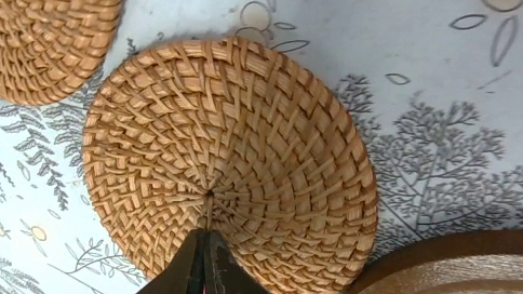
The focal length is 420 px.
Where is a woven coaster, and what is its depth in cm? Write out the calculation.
Pixel: (217, 135)
Opposite edges: (85, 132), (376, 198)
Size in pixels = sqrt((376 - 85)^2 + (198 - 132)^2) = 298 px
Real size: about 10.1 cm
Distance = focal length * real size / size in pixels = 420 * 10.1 / 298 = 14.2 cm
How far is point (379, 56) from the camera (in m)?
0.11
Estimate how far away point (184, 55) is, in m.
0.12
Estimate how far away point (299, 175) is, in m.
0.13
